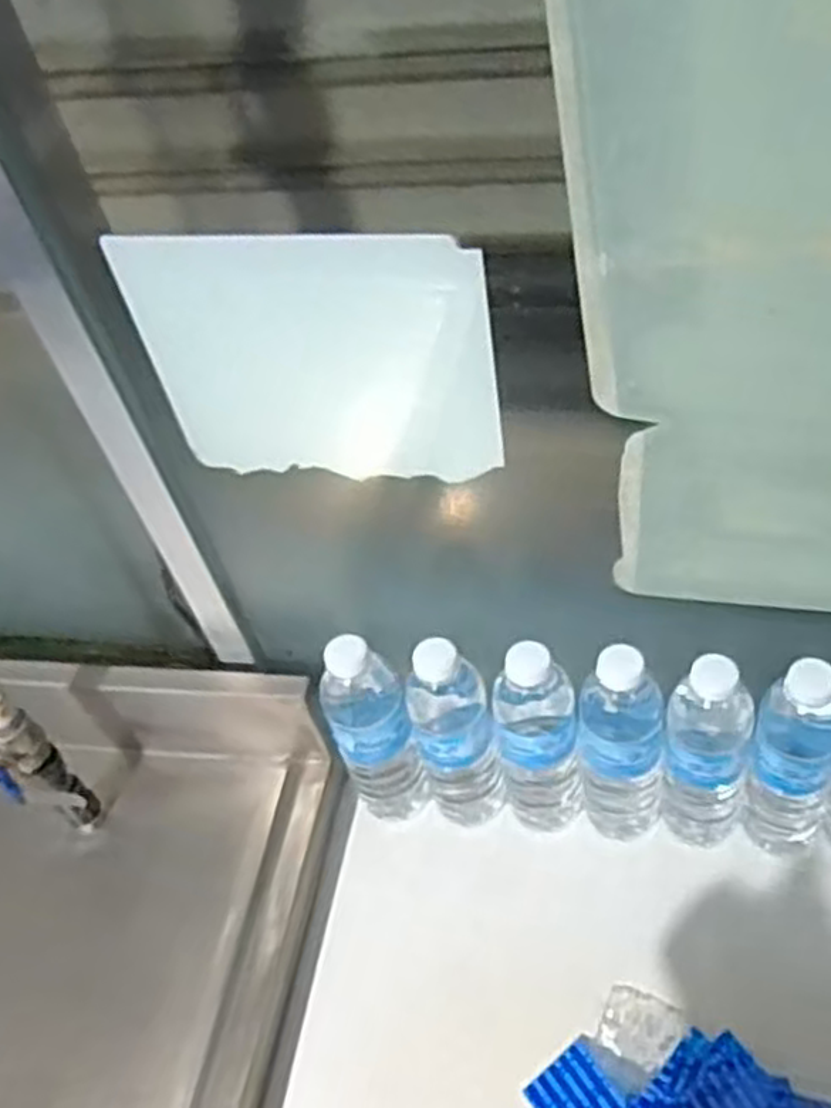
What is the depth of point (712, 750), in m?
0.68
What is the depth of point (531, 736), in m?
0.70
